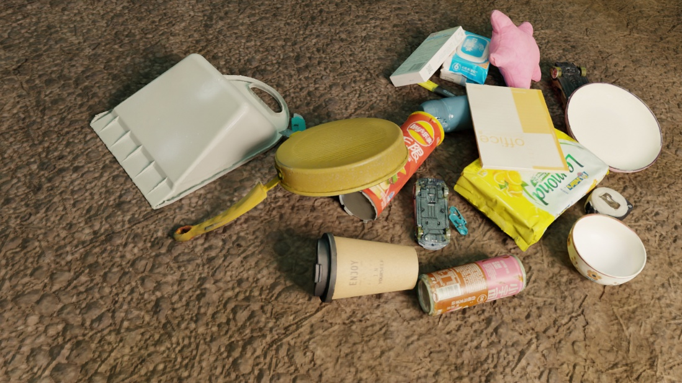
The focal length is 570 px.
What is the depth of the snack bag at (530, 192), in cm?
94.0
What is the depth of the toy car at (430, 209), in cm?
88.3
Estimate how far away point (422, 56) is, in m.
1.09
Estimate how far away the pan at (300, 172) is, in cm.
82.8
